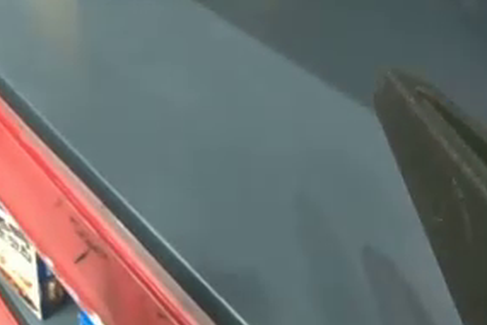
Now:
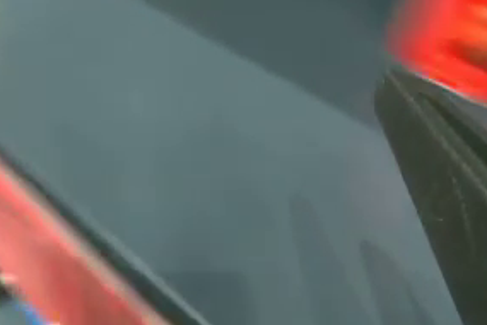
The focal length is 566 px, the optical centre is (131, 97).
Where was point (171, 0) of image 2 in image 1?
[272, 31]
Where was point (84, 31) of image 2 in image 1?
[178, 61]
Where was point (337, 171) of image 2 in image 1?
hidden
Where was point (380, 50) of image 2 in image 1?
out of view
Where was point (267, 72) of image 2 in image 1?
[383, 120]
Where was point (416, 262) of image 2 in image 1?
out of view
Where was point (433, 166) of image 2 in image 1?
on the gripper
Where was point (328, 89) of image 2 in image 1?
hidden
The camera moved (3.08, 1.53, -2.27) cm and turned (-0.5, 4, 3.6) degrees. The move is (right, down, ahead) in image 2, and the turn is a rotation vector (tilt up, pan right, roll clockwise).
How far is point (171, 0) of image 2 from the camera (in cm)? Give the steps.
Same point in image 1: (272, 31)
Lens distortion: small
Without the rotation = (272, 31) rotated by (0.5, -4, -3.6) degrees = (226, 20)
Disparity in x = 226 - 171 = 55 px
Pixels from centre = 226 - 131 = 95 px
Depth = (focal length * move right - pixels from centre * move ahead) / disparity = (566 * 3.08 - 95 * (-2.27)) / 55 = (1743.28 - (-215.65)) / 55 = 1958.93 / 55 = 35.6 cm
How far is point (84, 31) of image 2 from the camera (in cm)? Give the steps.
Same point in image 1: (178, 61)
Lens distortion: small
Without the rotation = (178, 61) rotated by (0.5, -4, -3.6) degrees = (136, 55)
Disparity in x = 136 - 84 = 52 px
Pixels from centre = 136 - 131 = 5 px
Depth = (focal length * move right - pixels from centre * move ahead) / disparity = (566 * 3.08 - 5 * (-2.27)) / 52 = (1743.28 - (-11.35)) / 52 = 1754.63 / 52 = 33.7 cm
